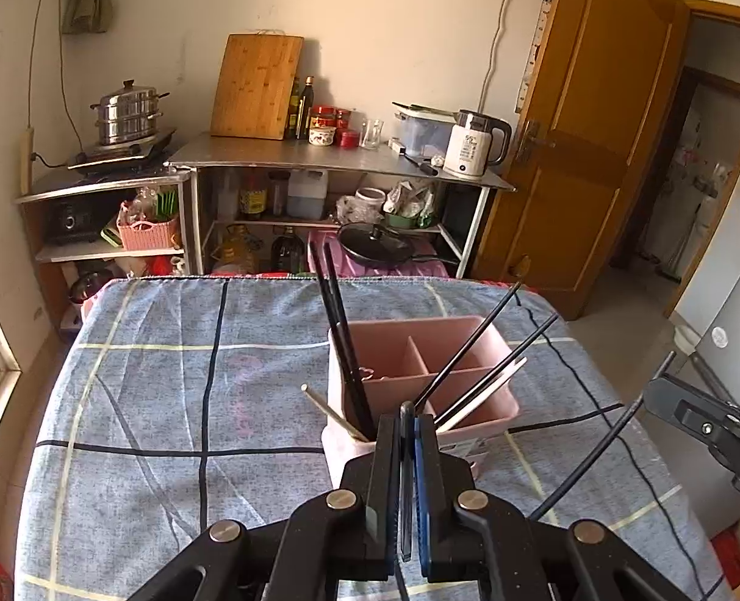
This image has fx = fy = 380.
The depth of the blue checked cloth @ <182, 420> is 0.35 meters.
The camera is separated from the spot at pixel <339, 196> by 1.62 meters.
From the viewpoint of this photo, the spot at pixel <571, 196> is 1.46 meters away.
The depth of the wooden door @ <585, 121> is 1.24 meters.
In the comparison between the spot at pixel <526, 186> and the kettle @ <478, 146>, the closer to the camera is the kettle @ <478, 146>.
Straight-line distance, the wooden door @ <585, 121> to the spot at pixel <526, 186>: 0.40 meters.
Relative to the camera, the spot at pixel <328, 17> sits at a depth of 1.19 meters.
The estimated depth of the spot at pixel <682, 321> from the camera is 2.13 meters.
